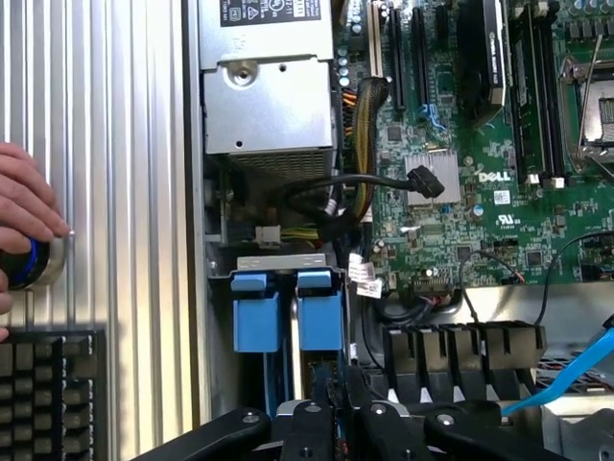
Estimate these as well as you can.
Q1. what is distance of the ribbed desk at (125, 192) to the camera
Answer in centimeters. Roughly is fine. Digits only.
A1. 36

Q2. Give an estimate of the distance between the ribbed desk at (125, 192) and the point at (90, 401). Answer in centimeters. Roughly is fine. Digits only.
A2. 19

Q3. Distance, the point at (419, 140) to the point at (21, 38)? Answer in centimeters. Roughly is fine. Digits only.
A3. 41

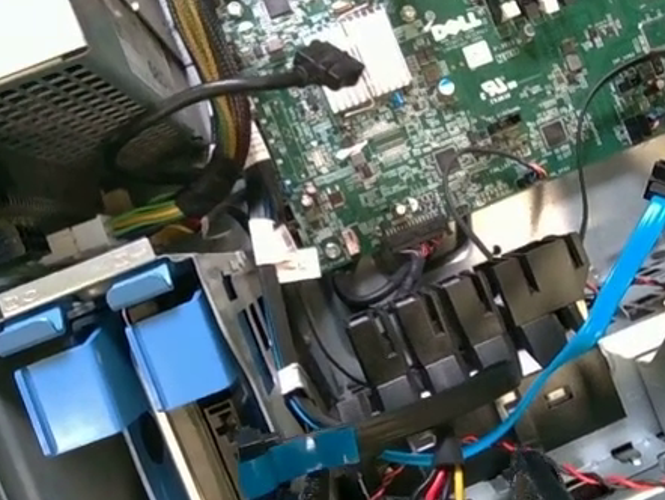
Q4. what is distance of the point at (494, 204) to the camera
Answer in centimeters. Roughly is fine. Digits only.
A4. 31

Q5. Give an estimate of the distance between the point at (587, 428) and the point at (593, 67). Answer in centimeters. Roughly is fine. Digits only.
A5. 19

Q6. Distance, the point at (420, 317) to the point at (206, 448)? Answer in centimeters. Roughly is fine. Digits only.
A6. 10

